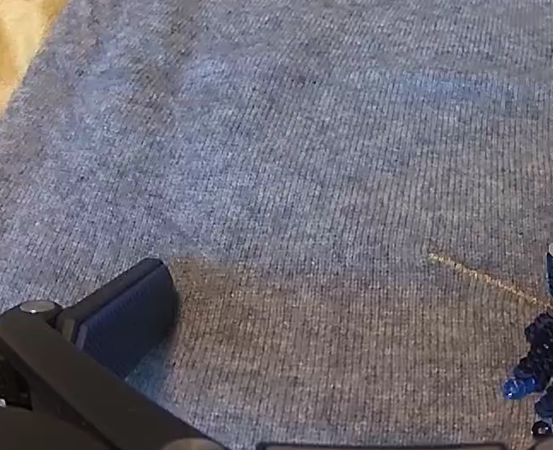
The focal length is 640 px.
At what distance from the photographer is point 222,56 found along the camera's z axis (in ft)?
0.665

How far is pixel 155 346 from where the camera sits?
0.139 metres

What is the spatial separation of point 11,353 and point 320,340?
7.0 cm

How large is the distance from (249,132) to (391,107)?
4.2 cm

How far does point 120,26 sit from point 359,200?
0.118 meters

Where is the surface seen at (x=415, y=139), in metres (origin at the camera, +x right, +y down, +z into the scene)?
(0.038, -0.024, 0.173)

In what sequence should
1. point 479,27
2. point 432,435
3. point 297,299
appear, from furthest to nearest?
point 479,27, point 297,299, point 432,435

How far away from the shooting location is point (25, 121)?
0.187 metres

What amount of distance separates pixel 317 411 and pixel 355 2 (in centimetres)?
15.3

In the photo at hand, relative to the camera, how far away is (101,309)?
0.117 m

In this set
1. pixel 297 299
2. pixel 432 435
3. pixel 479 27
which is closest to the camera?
pixel 432 435

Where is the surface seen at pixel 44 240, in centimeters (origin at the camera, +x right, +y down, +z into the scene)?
(-6.2, 0.6, 16.2)

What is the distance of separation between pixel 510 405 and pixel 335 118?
9.5 centimetres

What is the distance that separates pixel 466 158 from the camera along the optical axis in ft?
0.544

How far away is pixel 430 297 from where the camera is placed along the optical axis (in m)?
0.141

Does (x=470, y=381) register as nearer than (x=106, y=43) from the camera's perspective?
Yes

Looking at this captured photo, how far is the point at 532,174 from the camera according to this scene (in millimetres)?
160

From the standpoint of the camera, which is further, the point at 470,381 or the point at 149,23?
the point at 149,23

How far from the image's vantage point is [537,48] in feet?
0.635

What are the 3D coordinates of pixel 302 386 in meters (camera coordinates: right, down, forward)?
(0.005, 0.034, 0.132)

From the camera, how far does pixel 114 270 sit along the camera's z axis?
155mm

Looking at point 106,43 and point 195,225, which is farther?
point 106,43

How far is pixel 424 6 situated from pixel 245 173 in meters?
0.100
